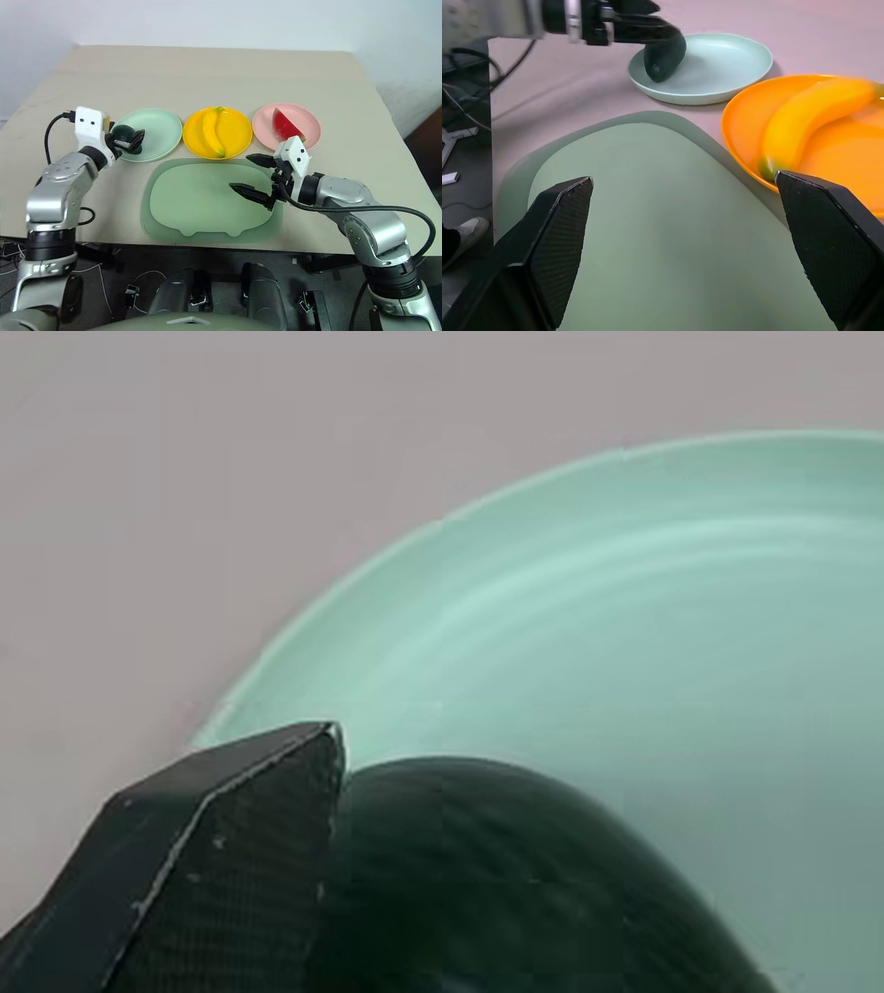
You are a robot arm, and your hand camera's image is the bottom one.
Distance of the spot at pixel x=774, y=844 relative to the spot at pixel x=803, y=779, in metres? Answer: 0.016 m
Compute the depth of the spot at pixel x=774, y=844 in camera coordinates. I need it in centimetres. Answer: 18.6 cm
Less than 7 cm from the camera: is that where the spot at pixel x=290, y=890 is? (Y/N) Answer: N
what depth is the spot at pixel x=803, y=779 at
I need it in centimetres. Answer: 19.5 cm
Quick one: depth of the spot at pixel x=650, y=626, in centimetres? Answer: 23.1 cm
